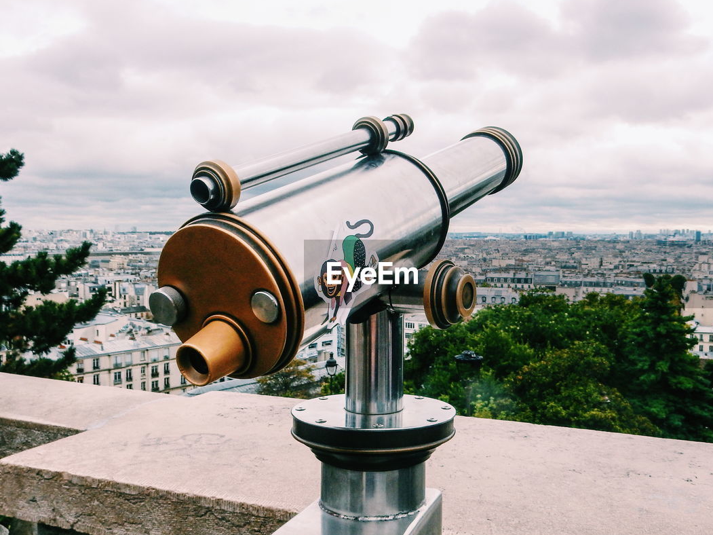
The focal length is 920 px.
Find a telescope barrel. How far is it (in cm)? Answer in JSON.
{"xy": [309, 237], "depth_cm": 129.5}
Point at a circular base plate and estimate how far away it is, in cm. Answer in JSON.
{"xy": [372, 429], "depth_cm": 138.6}
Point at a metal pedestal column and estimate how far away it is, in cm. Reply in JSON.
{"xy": [368, 474], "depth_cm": 143.9}
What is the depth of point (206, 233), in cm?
118.3
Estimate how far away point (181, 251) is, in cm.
120.3
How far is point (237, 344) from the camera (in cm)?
117.5
